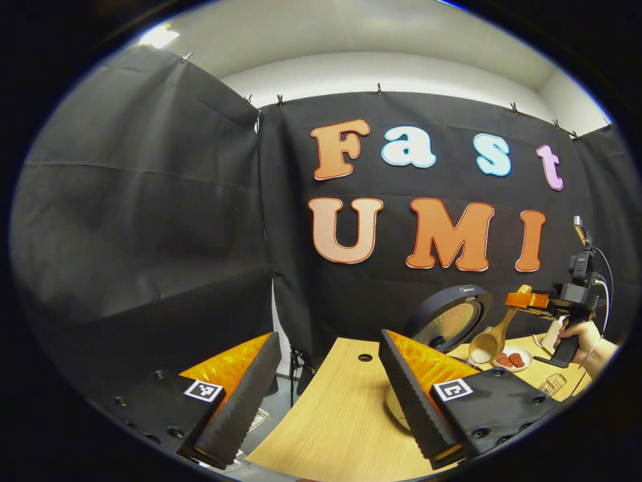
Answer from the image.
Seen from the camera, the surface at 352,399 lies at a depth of 449 millimetres.
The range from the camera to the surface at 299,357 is 1144 millimetres.
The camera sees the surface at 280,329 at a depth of 1085 millimetres.
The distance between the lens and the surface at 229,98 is 712 millimetres.
